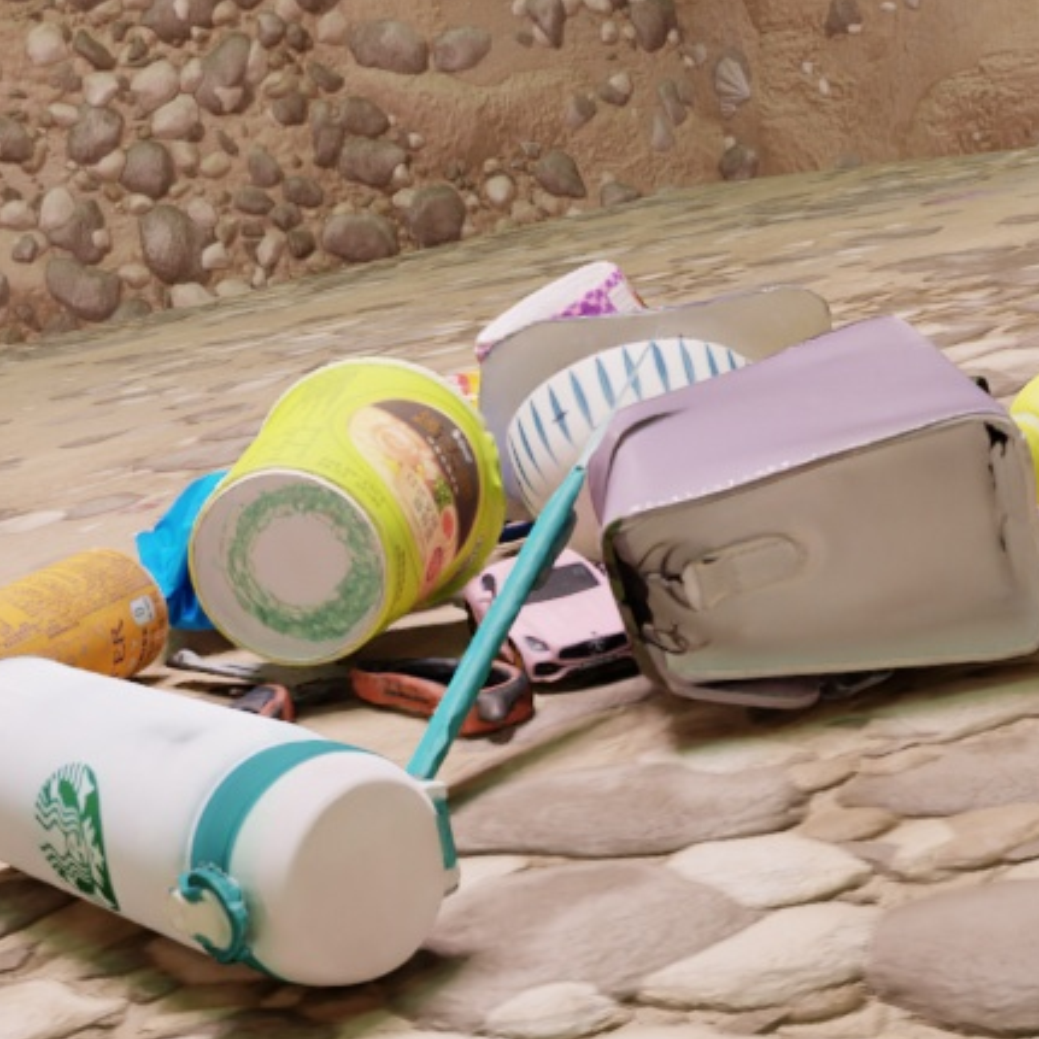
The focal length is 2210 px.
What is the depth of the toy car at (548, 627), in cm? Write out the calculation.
Edge pixels: (461, 605), (618, 606)
Physical span ≈ 6.1 cm
Apparent span = √((618 - 461)² + (606 - 605)²) = 157 px
Depth = focal length · physical span / apparent span = 2210 · 6.1 / 157 = 85.9 cm
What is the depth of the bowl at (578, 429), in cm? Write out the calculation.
Edge pixels: (732, 347), (571, 544)
Physical span ≈ 10.9 cm
Apparent span = √((732 - 571)² + (544 - 347)²) = 254 px
Depth = focal length · physical span / apparent span = 2210 · 10.9 / 254 = 94.8 cm
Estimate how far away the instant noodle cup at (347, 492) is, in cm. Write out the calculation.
Edge pixels: (195, 520), (505, 518)
Physical span ≈ 12.3 cm
Apparent span = √((505 - 195)² + (520 - 518)²) = 310 px
Depth = focal length · physical span / apparent span = 2210 · 12.3 / 310 = 87.7 cm
